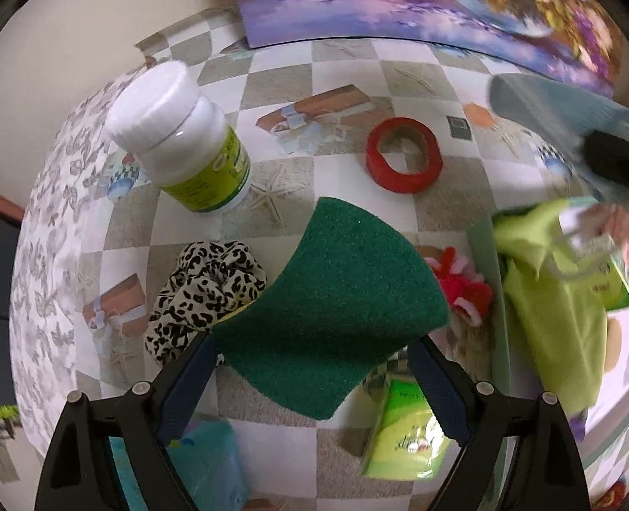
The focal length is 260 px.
Which is the far one, the green tissue pack near <405, 435> or the spot at pixel <151, 361>? Answer: The spot at pixel <151, 361>.
Point to a leopard-print scrunchie. Answer: <206, 295>
If I drew a straight line from the spot at pixel <452, 347> to the spot at pixel <226, 147>, how long would it be? Measure in m. Answer: About 0.176 m.
Locate the red tape roll and estimate the distance from the camera (m). Answer: <403, 155>, 0.170 m
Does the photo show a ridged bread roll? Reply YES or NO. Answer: NO.
I'm trying to figure out if the spot at pixel <256, 482> or the white pill bottle near <185, 142> is closer to the camera. Which? Answer: The white pill bottle near <185, 142>.
